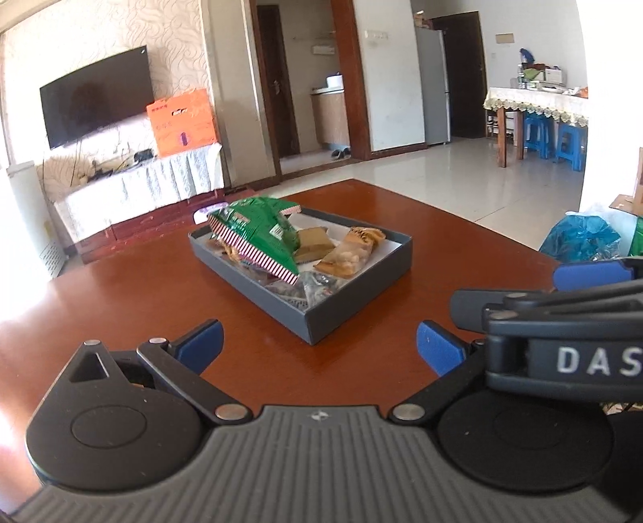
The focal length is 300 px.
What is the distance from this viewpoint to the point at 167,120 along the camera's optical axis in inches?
66.07

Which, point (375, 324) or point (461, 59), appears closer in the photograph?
point (375, 324)

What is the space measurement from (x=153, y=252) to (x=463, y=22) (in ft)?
19.211

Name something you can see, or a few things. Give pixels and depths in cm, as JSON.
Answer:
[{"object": "gray box", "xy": [354, 300], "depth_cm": 35.6}]

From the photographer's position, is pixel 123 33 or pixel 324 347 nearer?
pixel 324 347

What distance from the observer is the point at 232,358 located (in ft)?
1.015

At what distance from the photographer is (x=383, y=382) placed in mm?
277

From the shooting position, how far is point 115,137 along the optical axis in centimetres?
188.9

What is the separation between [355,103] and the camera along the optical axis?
2935mm

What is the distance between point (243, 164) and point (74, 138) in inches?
60.52

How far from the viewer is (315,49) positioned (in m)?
3.636

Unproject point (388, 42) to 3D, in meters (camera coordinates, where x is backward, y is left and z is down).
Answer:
(-2.752, -0.764, -2.416)

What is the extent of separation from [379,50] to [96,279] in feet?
11.240

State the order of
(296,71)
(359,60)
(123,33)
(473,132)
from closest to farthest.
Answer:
(123,33), (359,60), (296,71), (473,132)

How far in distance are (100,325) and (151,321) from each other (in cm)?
9.8

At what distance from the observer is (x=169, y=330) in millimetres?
351

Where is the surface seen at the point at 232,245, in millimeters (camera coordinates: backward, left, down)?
(-381, 115, -11)

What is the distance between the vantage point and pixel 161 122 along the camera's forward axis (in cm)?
166.8
